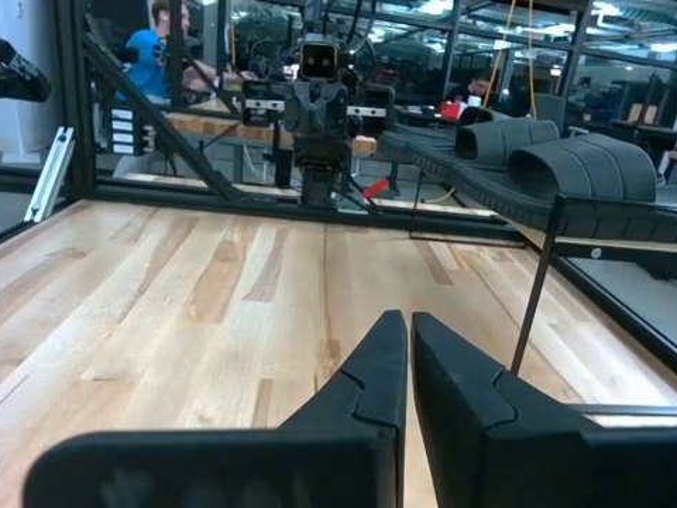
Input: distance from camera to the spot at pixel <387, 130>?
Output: roughly 56.7 cm
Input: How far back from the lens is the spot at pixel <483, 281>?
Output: roughly 60.4 cm
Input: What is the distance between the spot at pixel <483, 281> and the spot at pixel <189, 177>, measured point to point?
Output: roughly 61.2 cm
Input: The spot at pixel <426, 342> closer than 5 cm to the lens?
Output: no
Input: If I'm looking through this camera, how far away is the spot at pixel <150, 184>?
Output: roughly 78.9 cm
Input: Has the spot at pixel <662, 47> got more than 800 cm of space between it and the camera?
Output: no
